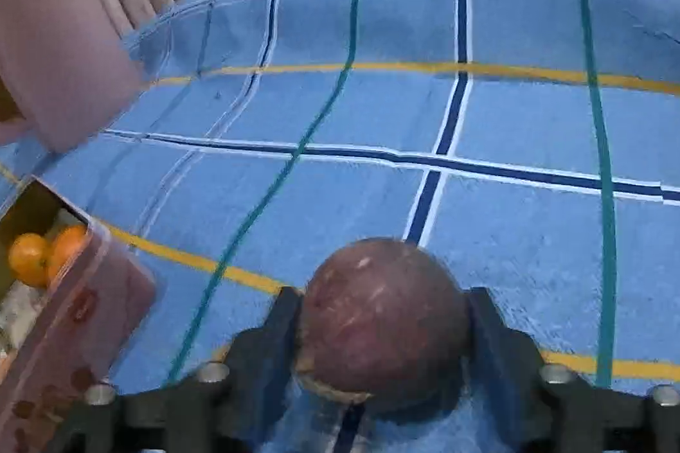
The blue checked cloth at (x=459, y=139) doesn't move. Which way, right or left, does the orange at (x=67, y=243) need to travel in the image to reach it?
right
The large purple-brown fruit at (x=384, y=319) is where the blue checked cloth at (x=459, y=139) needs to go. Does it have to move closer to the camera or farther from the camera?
closer
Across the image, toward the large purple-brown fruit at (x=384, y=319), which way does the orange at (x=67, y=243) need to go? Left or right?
right
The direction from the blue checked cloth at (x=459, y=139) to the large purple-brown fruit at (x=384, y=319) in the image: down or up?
down
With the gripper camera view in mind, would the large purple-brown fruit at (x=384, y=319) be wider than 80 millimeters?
no
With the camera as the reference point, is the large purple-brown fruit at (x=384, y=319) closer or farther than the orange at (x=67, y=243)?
closer
